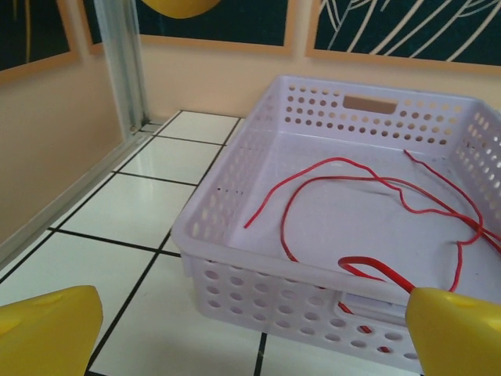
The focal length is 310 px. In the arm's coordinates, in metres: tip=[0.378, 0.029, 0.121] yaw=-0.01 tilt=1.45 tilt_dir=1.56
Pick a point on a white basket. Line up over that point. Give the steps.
White basket: at (307, 121)
Going straight down, the gripper lands: below the image
Offset right in the image ≈ 0.080 m
Offset up in the image ≈ 0.357 m
Image right, in the arm's axes = (cos(yaw), sin(yaw)) = (cos(-0.01), sin(-0.01)) = (1.000, -0.010)
Image up, in the arm's axes = (-sin(yaw), cos(yaw)) = (0.010, 1.000)
Move = offset right × image right + offset up × image up = 0.080 × (1.000, -0.010) + 0.357 × (0.010, 1.000) = (0.084, 0.356) m
New position = tip + move = (0.378, 0.029) + (0.084, 0.356) = (0.462, 0.385) m
Length of the move = √(0.084² + 0.356²) = 0.366 m
Lined up before the move (within 0.02 m)? 0.366 ≥ 0.02, so no
